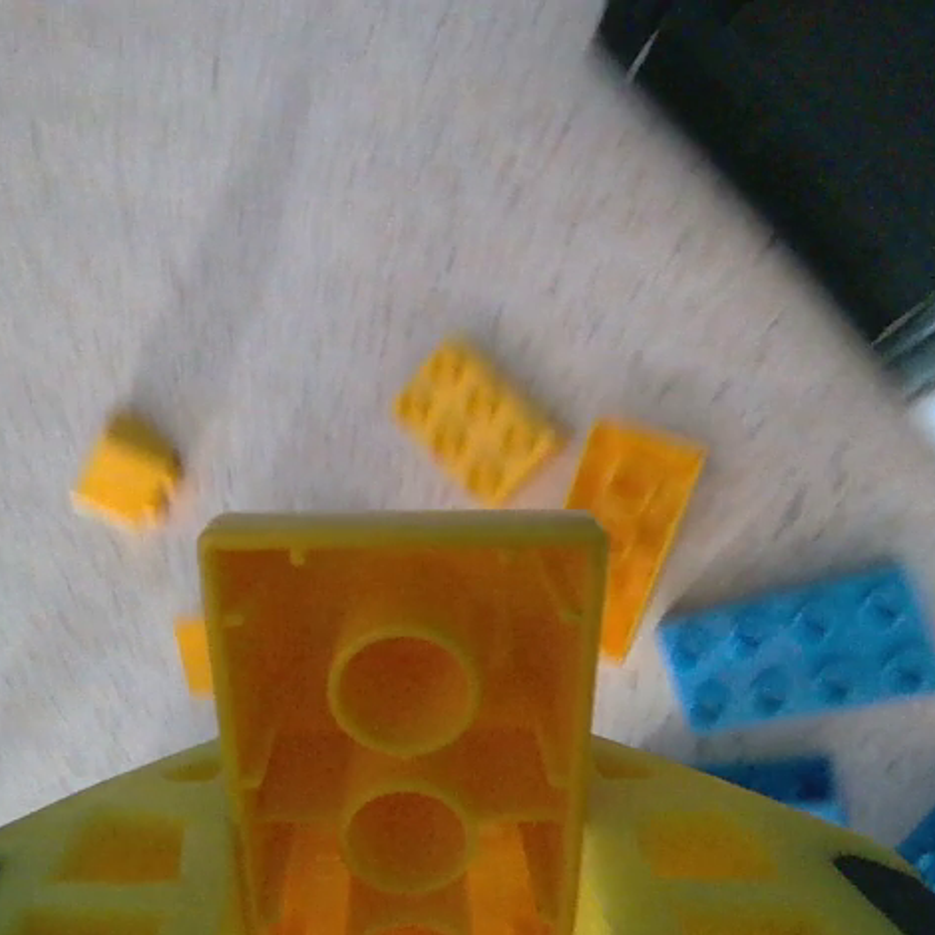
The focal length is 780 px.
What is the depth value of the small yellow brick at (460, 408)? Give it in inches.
Maybe 9.4in.

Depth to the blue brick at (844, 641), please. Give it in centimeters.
Looks like 19.6cm.

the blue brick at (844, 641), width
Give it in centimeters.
It's about 3.2cm across.

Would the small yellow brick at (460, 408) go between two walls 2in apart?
yes

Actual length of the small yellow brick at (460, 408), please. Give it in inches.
Roughly 1.9in.

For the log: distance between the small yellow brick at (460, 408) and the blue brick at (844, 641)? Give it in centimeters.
About 12.1cm.

